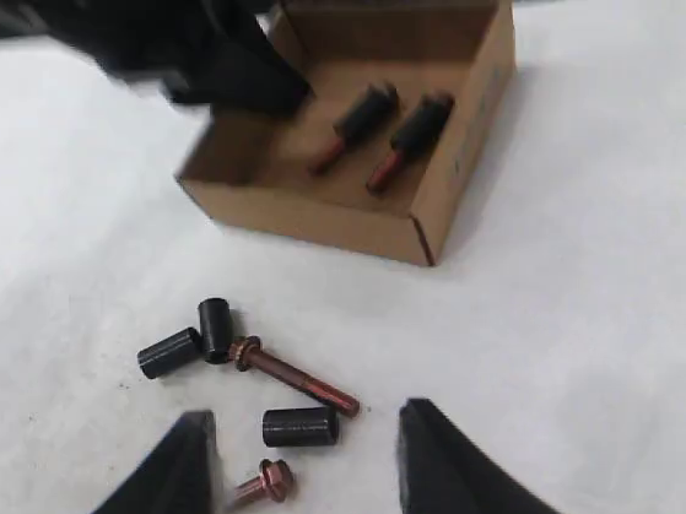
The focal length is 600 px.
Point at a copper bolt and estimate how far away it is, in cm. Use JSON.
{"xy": [275, 481], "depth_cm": 27.1}
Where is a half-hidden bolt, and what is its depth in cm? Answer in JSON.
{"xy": [248, 355], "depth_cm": 31.5}
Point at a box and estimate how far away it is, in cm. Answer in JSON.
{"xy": [246, 174], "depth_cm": 39.4}
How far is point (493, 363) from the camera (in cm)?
27.8
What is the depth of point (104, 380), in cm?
35.5
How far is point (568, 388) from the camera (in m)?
0.261
